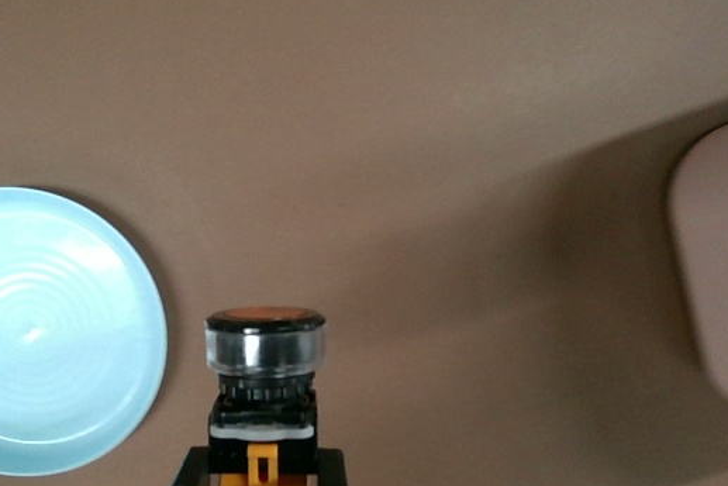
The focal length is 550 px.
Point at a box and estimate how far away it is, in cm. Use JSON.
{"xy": [710, 273], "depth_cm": 33.7}
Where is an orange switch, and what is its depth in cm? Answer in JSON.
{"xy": [265, 369], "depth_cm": 14.0}
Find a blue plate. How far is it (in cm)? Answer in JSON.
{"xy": [14, 330], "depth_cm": 35.2}
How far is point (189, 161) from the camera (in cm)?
34.9
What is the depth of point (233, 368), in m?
0.142
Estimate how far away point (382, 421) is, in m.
0.381
